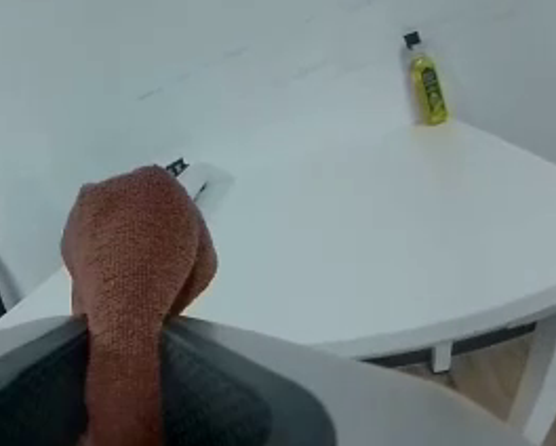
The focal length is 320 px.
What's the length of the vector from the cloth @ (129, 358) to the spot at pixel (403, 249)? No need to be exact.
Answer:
407 millimeters.
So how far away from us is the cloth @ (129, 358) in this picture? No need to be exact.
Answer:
90 millimeters.
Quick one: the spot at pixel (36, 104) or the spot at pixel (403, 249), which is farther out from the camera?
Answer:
The spot at pixel (36, 104).
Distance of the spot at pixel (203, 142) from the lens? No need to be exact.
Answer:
873 millimeters.
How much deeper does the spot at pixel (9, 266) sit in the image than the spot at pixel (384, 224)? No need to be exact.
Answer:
686 millimeters.
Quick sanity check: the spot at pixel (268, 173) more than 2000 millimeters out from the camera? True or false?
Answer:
False.
